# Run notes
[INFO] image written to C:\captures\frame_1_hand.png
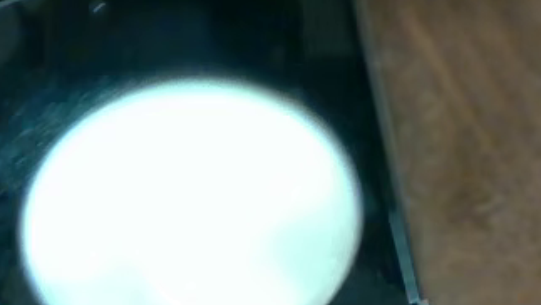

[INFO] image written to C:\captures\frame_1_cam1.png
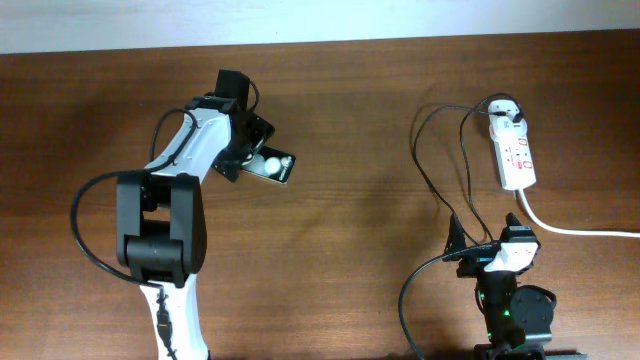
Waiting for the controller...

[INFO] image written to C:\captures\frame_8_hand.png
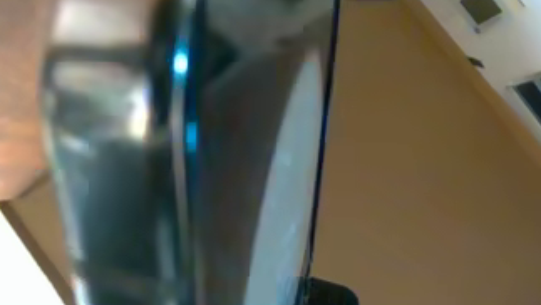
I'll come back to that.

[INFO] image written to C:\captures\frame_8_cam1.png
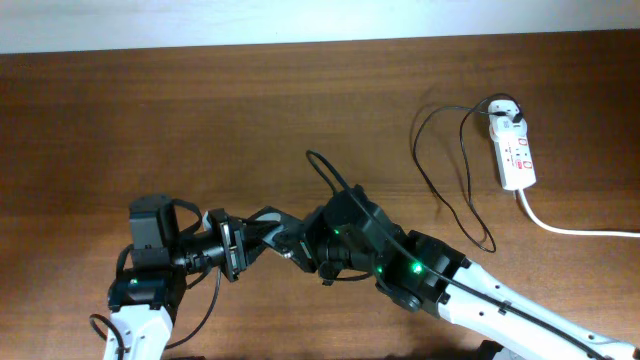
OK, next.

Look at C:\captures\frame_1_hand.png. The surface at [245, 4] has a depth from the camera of 9.1 cm.
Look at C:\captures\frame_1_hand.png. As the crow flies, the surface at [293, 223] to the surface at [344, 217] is 1.1 cm.
